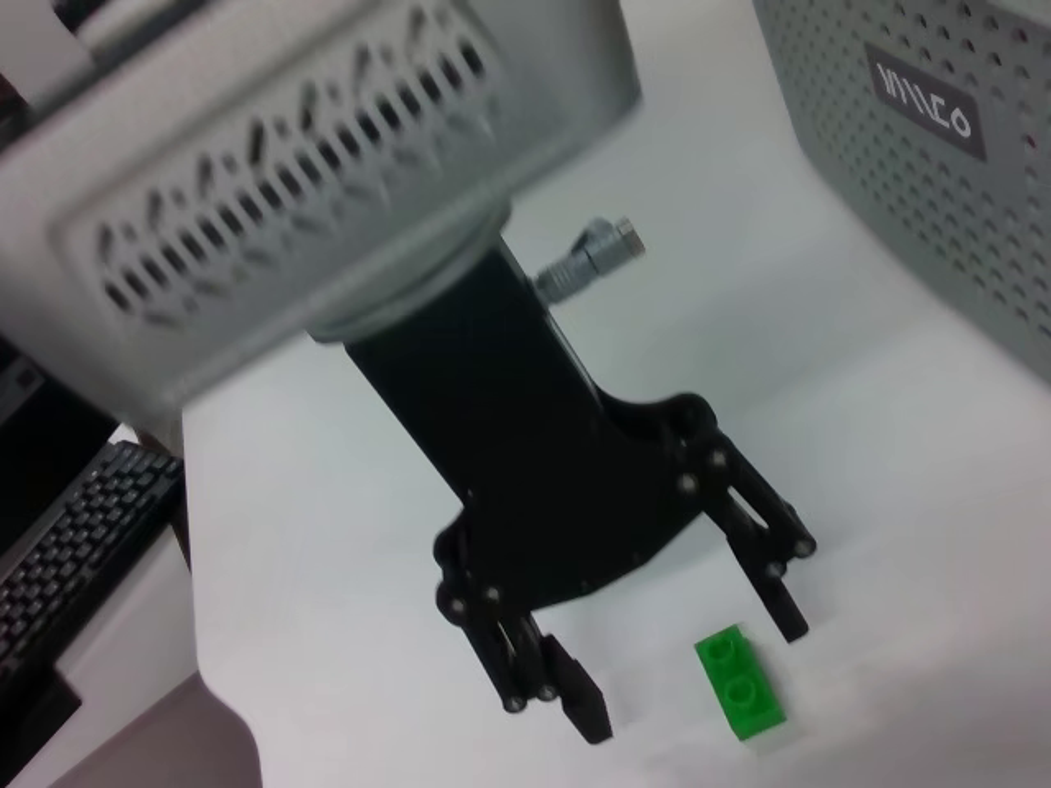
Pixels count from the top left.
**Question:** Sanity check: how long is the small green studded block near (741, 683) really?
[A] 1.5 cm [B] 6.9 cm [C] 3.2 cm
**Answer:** C

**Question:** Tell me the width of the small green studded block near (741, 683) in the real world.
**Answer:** 1.6 cm

